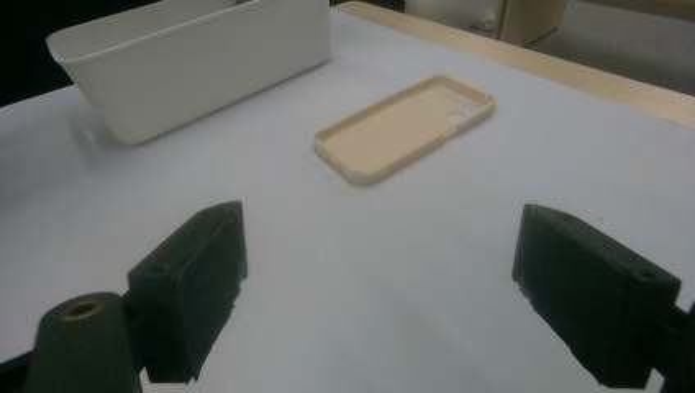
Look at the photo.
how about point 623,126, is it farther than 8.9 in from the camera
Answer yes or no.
yes
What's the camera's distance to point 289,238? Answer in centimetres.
about 25.8 cm
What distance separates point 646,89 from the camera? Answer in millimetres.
about 382 mm
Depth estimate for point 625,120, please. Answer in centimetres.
about 31.5 cm
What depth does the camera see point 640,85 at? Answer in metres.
about 0.388 m
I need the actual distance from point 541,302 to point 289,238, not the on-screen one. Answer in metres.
about 0.193 m
